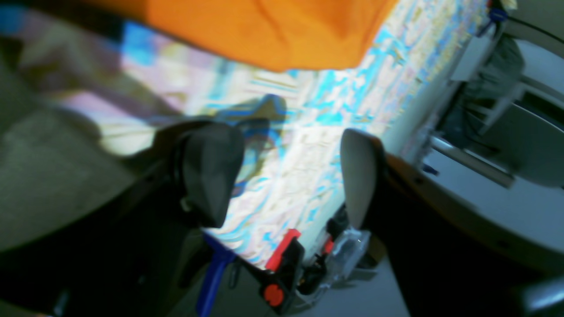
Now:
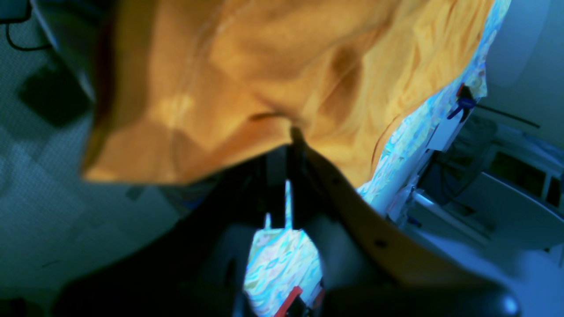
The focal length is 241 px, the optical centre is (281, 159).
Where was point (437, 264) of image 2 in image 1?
on the gripper
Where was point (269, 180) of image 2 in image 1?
moved
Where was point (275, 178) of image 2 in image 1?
moved
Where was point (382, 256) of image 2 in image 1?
on the gripper
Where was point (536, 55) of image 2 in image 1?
out of view
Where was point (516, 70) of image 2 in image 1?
out of view
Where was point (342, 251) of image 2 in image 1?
on the gripper
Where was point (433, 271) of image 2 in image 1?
on the gripper
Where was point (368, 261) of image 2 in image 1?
on the gripper
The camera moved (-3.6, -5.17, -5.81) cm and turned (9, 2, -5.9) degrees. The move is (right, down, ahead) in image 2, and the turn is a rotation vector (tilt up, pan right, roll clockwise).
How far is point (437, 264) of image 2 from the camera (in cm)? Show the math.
In image 1: it moves with the camera, so can't triangulate
Depth by eye ≈ 5.4 cm
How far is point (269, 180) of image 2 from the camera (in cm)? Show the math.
In image 1: it moved, so can't triangulate
Depth by eye ≈ 9.5 cm
